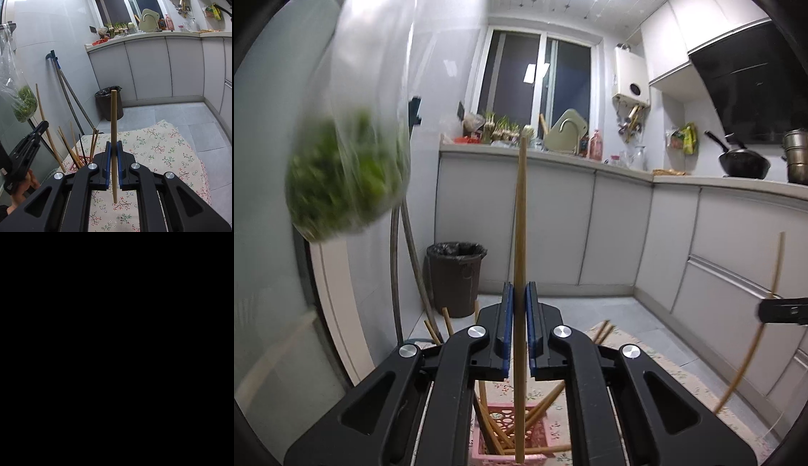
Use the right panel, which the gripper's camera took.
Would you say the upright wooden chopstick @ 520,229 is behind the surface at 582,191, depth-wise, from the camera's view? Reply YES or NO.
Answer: NO
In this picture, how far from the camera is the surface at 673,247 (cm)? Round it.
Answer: The camera is 95 cm from the surface at 673,247.
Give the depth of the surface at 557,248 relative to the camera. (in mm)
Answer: It's roughly 1160 mm from the lens.
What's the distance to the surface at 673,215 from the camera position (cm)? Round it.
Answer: Looks like 96 cm.
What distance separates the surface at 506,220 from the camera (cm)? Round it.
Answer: Roughly 110 cm.
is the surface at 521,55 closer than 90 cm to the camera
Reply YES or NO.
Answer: NO
